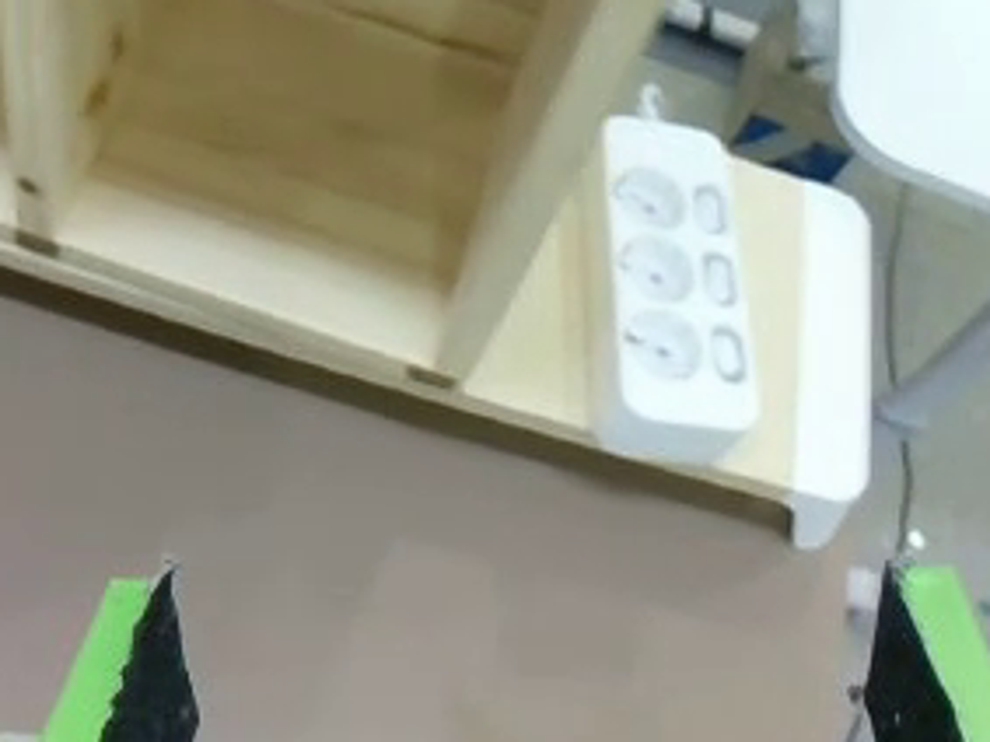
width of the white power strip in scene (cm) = 7.3
